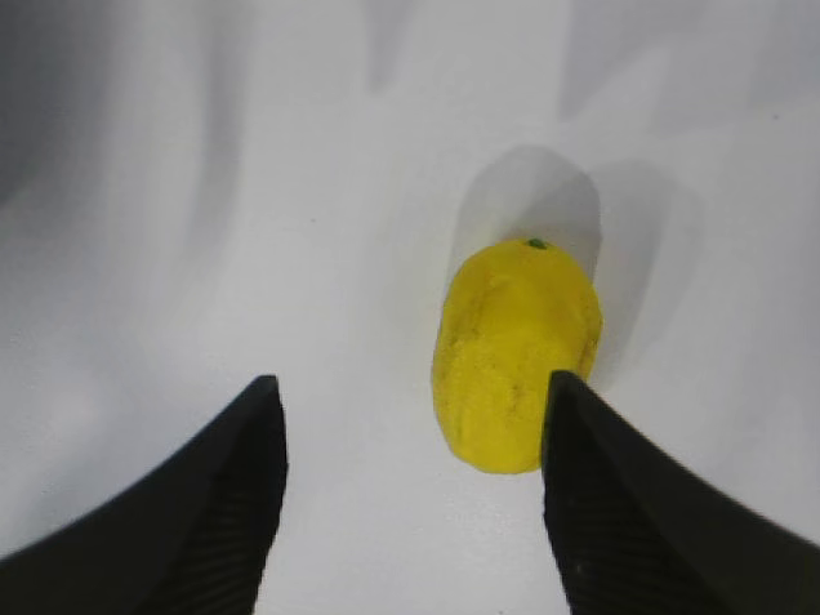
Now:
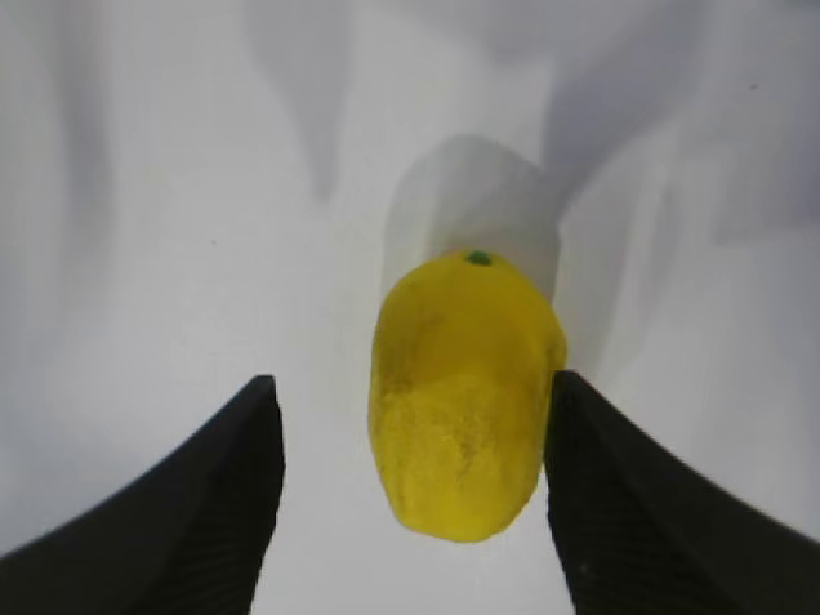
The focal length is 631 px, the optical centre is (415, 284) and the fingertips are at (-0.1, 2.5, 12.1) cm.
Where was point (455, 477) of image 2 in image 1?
[505, 414]
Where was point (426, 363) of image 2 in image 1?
[489, 320]
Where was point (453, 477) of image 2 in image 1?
[503, 414]
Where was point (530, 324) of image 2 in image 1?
[575, 296]
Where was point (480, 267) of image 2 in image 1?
[536, 250]
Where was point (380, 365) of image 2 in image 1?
[450, 321]
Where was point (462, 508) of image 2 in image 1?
[507, 442]
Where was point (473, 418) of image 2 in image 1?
[524, 366]
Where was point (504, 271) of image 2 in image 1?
[556, 254]
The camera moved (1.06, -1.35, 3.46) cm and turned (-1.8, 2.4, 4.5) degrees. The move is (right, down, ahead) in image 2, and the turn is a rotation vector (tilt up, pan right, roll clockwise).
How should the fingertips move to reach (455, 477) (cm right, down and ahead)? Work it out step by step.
Same point in image 1: (505, 414)
Lens distortion: small
With the camera's turn undone = (505, 414) rotated by (1.8, -2.4, -4.5) degrees = (487, 387)
Disparity in y = 387 - 477 = -90 px
Pixels from centre = 387 - 284 = 103 px
Depth = (focal length * move down - pixels from centre * move ahead) / disparity = (631 * (-1.35) - 103 * 3.46) / (-90) = (-851.85 - 356.38) / (-90) = -1208.23 / (-90) = 13.4 cm
Right of the camera = (x - centre x) * depth / focal length = (455 - 415) * 13.4 / 631 = 0.8 cm
Down from the camera = (y - centre y) * depth / focal length = (477 - 284) * 13.4 / 631 = 4.1 cm
Offset = (right, down, depth) - fingertips = (0.8, 4.1, 13.4) - (-0.1, 2.5, 12.1) = (0.9, 1.6, 1.3) cm
Would the fingertips close on that exact spot? no
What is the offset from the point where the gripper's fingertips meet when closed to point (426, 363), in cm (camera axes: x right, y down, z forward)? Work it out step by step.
Same point in image 1: (489, 320)
Lens distortion: small
With the camera's turn undone = (489, 320) rotated by (1.8, -2.4, -4.5) degrees = (464, 295)
Disparity in y = 295 - 363 = -68 px
Pixels from centre = 295 - 284 = 11 px
Depth = (focal length * move down - pixels from centre * move ahead) / disparity = (631 * (-1.35) - 11 * 3.46) / (-68) = (-851.85 - 38.06) / (-68) = -889.91 / (-68) = 13.1 cm
Right of the camera = (x - centre x) * depth / focal length = (426 - 415) * 13.1 / 631 = 0.2 cm
Down from the camera = (y - centre y) * depth / focal length = (363 - 284) * 13.1 / 631 = 1.6 cm
Offset = (right, down, depth) - fingertips = (0.2, 1.6, 13.1) - (-0.1, 2.5, 12.1) = (0.3, -0.9, 1.0) cm
Would the fingertips close on that exact spot? maybe
